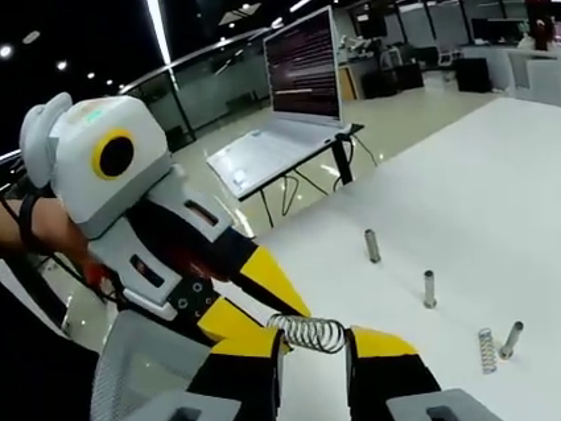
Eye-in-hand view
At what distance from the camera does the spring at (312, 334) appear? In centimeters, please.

Roughly 12.1 centimeters from the viewpoint.

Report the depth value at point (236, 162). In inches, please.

Around 24.1 inches.

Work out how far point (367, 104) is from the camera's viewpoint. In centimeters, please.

It's 438.0 centimeters away.

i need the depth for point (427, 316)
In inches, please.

11.3 inches or so.

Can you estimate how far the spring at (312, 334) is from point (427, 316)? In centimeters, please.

Roughly 24.1 centimeters.

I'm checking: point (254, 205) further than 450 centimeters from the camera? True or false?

false

